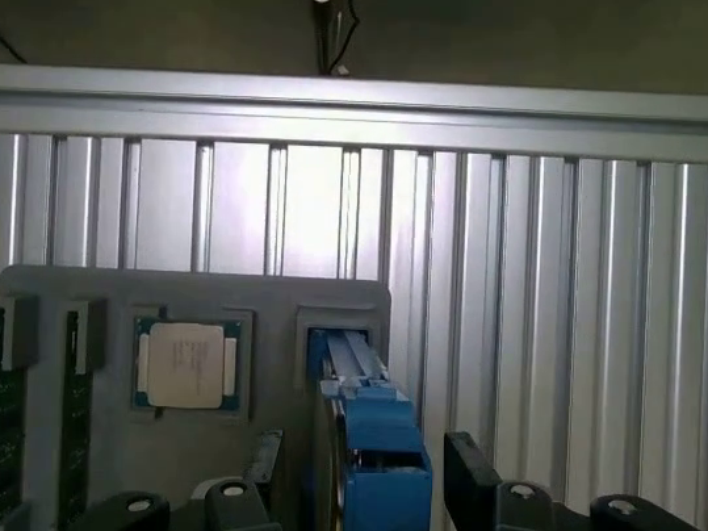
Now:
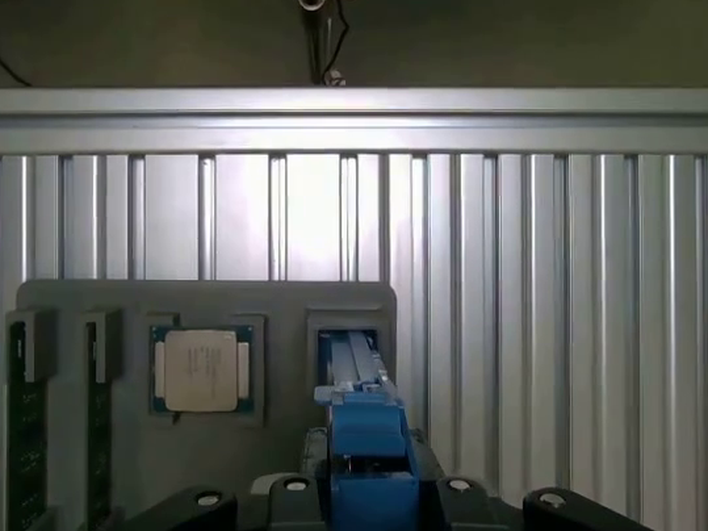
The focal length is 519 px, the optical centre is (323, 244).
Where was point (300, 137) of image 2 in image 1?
[302, 128]
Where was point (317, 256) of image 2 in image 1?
[315, 252]
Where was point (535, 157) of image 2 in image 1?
[544, 159]
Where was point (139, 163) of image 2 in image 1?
[135, 148]
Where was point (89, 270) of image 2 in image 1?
[79, 257]
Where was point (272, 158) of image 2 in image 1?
[273, 148]
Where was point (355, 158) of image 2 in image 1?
[358, 152]
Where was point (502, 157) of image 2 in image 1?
[510, 158]
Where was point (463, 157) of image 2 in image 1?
[470, 156]
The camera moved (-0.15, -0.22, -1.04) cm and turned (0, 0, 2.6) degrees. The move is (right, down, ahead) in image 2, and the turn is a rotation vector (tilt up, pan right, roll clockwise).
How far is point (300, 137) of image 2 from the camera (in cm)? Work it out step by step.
Same point in image 1: (302, 128)
Lens distortion: small
Without the rotation = (302, 128) rotated by (0, 0, -2.6) degrees = (297, 129)
Parallax in y = 129 − 137 = -8 px, too small to triangulate
Depth ≈ 28.8 cm
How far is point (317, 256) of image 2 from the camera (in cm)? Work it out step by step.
Same point in image 1: (315, 252)
Lens distortion: small
Without the rotation = (315, 252) rotated by (0, 0, -2.6) degrees = (315, 252)
Parallax in y = 252 − 256 = -4 px, too small to triangulate
Depth ≈ 28.7 cm
